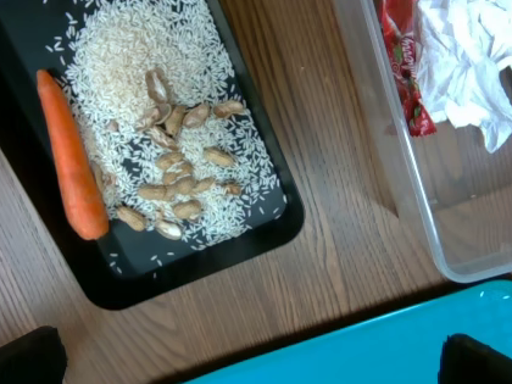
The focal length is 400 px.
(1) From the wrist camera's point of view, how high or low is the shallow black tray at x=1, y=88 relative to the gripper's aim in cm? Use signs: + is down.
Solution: -2.3
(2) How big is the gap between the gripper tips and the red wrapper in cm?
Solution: 24.4
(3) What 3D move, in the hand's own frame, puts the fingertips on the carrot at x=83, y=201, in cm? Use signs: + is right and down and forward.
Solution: [-13.3, 5.8, 20.9]
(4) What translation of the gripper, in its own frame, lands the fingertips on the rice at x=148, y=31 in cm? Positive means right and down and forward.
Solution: [-8.0, -6.3, 25.4]
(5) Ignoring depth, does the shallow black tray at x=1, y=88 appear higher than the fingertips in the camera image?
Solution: yes
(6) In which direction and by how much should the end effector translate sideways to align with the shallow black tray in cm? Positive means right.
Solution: -19.5
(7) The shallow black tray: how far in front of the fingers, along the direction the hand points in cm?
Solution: 24.1
